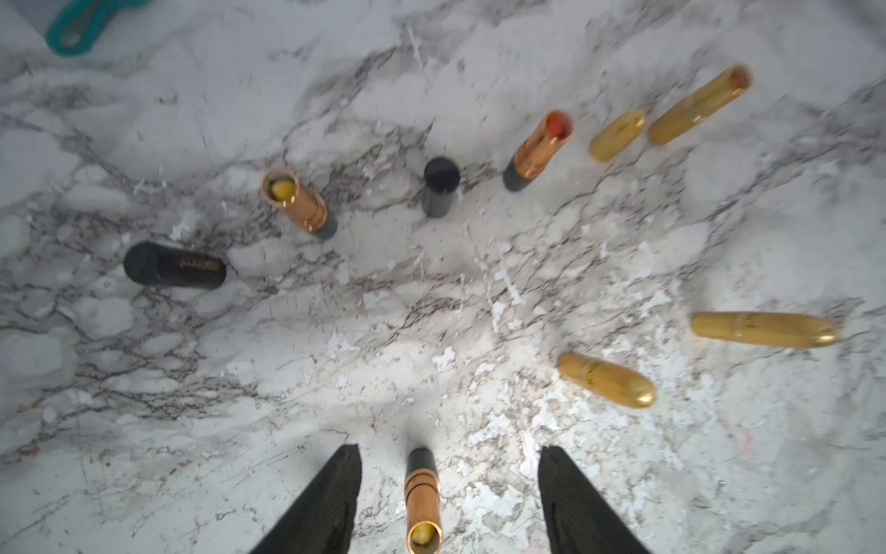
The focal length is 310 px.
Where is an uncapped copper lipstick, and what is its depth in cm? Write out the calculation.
Location: (422, 498)
Edge pixels: (405, 501), (441, 499)
Span in the image = √((441 − 405)² + (501 − 499)²) = 36 px
Physical span ≈ 1.8 cm
Distance from the camera = focal length × physical span ÷ span in the image = 310 × 1.8 ÷ 36 = 15.5 cm
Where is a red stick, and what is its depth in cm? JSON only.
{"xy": [536, 148], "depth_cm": 16.4}
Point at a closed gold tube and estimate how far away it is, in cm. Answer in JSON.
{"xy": [764, 328], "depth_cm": 18.0}
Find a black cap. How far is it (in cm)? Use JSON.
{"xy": [440, 187], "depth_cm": 16.3}
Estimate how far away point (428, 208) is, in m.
0.195
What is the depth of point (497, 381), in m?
0.207
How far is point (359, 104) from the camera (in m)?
0.207
